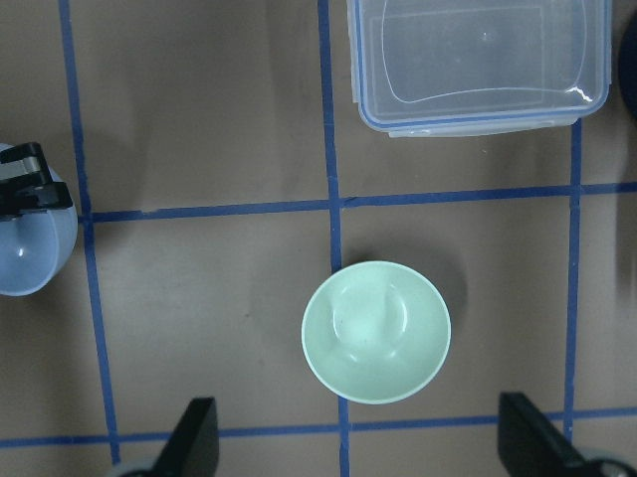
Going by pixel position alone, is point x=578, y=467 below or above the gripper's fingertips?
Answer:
In the 2D image, point x=578, y=467 is below the gripper's fingertips.
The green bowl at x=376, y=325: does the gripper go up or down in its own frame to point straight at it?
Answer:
The gripper should go down.
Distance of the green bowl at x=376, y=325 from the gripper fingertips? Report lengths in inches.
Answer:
About 12.3 inches straight-line.
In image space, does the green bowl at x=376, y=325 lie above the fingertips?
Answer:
Yes.
